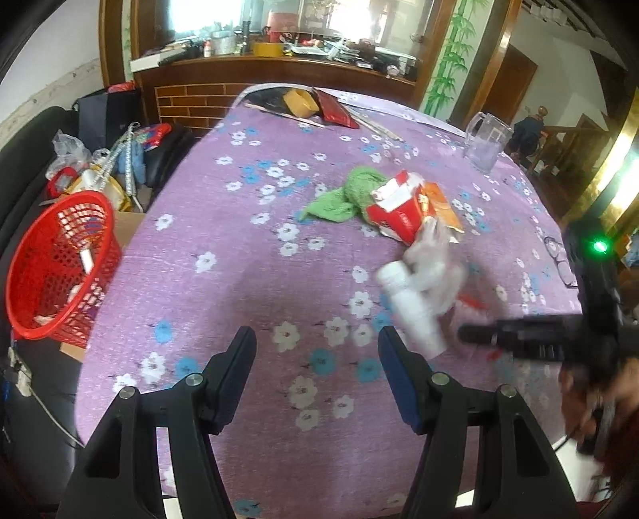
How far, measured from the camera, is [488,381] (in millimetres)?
199

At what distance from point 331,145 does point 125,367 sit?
17.26 inches

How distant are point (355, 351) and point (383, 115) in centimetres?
62.5

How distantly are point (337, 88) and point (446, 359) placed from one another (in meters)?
0.881

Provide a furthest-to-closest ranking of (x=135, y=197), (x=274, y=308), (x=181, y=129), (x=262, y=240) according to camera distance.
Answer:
(x=181, y=129), (x=135, y=197), (x=262, y=240), (x=274, y=308)

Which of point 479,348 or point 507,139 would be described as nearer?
point 479,348

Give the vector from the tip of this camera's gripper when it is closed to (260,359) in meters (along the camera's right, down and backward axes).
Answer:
(-0.047, 0.041, -0.057)

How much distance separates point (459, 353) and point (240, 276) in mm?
238

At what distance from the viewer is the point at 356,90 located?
2.320 ft

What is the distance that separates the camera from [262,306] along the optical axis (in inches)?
8.49

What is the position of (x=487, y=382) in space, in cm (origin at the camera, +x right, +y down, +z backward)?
(18.3, 12.6, -19.7)

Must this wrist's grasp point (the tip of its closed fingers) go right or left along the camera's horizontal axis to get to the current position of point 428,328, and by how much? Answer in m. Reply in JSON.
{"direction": "right", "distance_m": 0.101}

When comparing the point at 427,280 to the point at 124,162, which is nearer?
the point at 427,280

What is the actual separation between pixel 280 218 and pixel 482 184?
0.476 metres

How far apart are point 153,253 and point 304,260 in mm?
165

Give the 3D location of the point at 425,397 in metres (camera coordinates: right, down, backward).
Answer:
(0.036, 0.044, -0.069)

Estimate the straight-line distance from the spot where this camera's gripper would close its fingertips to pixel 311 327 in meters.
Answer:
0.084

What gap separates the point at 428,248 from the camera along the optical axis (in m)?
0.234

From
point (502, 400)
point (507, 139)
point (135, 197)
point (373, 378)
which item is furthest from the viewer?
point (135, 197)

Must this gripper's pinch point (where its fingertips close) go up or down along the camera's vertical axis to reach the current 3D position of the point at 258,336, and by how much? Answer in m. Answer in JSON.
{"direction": "down", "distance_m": 0.025}

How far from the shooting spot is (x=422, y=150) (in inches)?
18.57

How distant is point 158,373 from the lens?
158 millimetres

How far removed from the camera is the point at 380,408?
177mm

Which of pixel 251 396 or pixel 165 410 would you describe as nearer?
pixel 165 410

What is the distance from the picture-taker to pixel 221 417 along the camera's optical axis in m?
0.065

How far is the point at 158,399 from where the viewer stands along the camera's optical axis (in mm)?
64

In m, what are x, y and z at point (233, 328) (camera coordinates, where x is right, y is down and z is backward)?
(-0.073, 0.053, -0.198)
